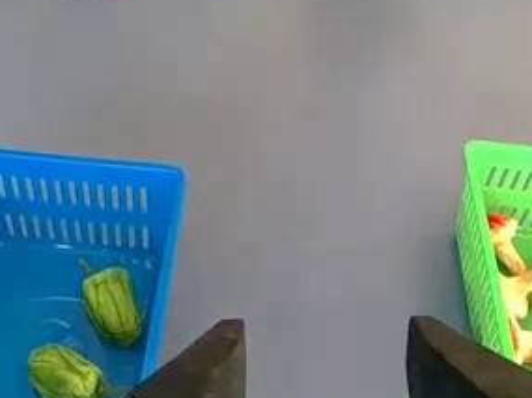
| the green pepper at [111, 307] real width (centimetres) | 2.1 |
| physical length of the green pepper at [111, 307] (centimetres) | 3.6 |
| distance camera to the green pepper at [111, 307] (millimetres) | 279 |
